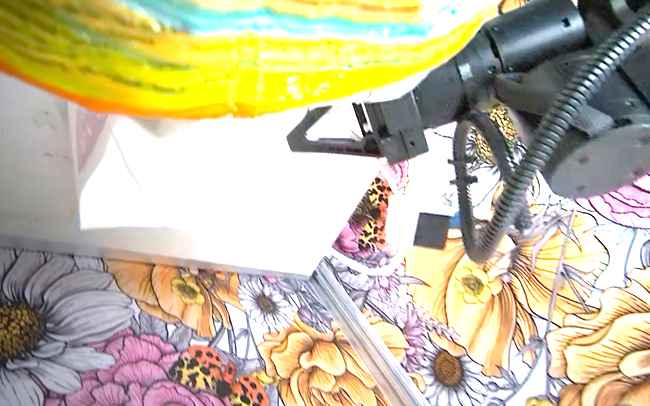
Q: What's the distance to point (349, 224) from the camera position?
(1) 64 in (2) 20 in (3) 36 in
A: (3) 36 in
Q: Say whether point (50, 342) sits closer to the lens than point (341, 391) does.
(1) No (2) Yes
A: (2) Yes
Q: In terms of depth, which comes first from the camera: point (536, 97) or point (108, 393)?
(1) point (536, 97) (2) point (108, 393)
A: (1) point (536, 97)
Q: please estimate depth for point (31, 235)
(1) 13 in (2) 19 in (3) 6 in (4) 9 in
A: (2) 19 in
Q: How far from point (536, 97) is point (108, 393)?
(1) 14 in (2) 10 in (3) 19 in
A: (3) 19 in
